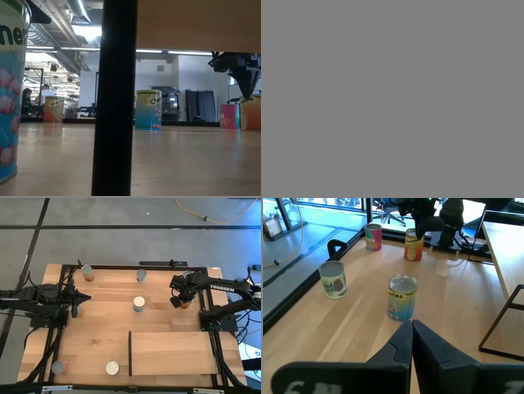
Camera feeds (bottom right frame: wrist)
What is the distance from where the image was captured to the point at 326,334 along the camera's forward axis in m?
0.404

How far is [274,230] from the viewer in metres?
2.721

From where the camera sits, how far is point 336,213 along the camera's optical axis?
3.673 meters

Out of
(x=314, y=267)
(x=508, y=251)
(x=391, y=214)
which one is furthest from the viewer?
(x=391, y=214)

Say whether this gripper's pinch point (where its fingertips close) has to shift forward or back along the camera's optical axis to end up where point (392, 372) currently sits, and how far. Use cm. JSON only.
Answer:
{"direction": "back", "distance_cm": 7.4}

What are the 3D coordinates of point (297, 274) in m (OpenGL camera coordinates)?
(-1.112, 0.249, -2.031)

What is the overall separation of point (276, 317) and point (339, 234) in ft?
9.074

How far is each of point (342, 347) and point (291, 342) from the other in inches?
4.52

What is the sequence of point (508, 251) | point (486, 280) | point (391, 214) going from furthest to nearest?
1. point (391, 214)
2. point (486, 280)
3. point (508, 251)

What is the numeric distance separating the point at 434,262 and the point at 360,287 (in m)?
0.301

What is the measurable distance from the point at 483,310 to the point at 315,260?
2.246 metres

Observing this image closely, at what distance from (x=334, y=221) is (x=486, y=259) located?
3266 millimetres

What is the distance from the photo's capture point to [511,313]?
479 mm

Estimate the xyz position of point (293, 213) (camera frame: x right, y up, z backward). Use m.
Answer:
(-2.004, 1.653, -3.519)

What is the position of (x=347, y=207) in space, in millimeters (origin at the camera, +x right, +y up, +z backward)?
(-956, 1803, -3613)

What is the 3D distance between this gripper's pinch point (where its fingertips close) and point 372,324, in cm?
33.3

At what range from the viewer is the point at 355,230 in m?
3.057

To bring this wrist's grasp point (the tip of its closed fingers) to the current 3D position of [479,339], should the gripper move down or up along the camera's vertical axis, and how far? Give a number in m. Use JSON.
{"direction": "down", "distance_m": 0.083}

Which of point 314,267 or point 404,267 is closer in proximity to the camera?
point 404,267

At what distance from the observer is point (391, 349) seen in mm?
69

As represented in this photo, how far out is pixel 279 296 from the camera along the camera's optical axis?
1.743 m

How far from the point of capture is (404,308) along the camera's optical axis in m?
0.412

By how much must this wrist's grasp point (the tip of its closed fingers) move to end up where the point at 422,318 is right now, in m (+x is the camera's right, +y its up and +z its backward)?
(0.063, -0.037, -0.345)

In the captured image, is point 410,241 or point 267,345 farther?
point 410,241

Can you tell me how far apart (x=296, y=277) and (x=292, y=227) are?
153.1 cm

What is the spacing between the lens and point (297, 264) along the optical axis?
7.194 ft
